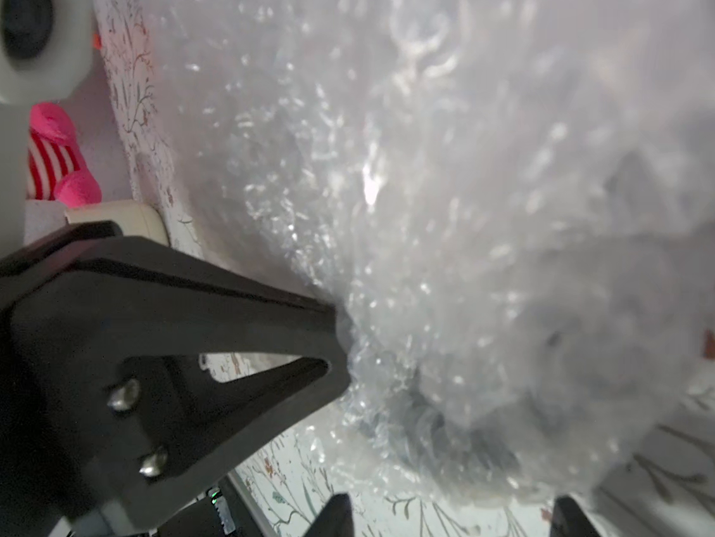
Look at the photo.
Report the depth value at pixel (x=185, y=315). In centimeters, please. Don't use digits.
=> Twelve centimetres.
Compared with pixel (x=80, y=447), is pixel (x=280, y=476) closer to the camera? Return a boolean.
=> False
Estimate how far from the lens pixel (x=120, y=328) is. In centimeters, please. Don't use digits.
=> Eleven centimetres.
